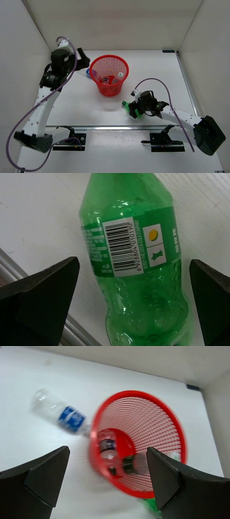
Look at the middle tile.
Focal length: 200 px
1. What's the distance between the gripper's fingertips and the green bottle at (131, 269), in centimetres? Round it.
Close to 3 cm.
